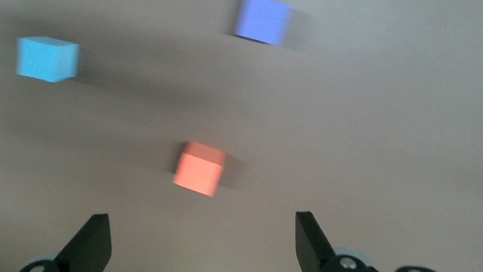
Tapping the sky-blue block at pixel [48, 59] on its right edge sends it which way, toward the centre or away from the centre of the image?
away from the centre
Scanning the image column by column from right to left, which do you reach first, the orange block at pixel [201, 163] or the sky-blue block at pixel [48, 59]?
the orange block
